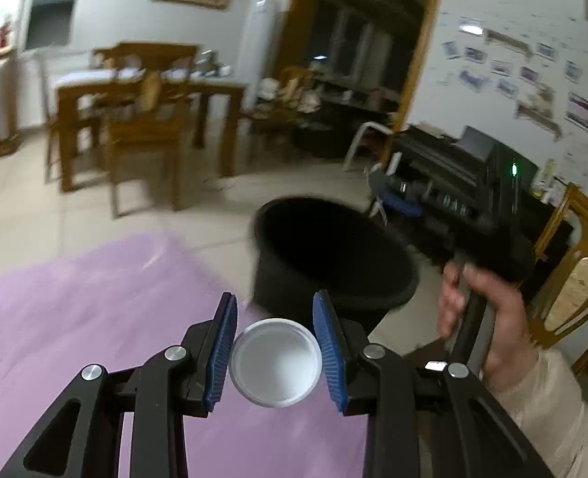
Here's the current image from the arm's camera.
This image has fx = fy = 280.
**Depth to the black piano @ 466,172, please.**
4.7 ft

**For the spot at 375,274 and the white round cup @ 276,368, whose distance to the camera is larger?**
the spot at 375,274

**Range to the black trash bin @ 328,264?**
1.9 ft

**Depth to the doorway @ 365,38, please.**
13.1 ft

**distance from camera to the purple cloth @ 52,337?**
0.6 ft

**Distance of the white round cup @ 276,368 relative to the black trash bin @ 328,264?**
1.6 ft

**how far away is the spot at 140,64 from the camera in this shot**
3.5 ft

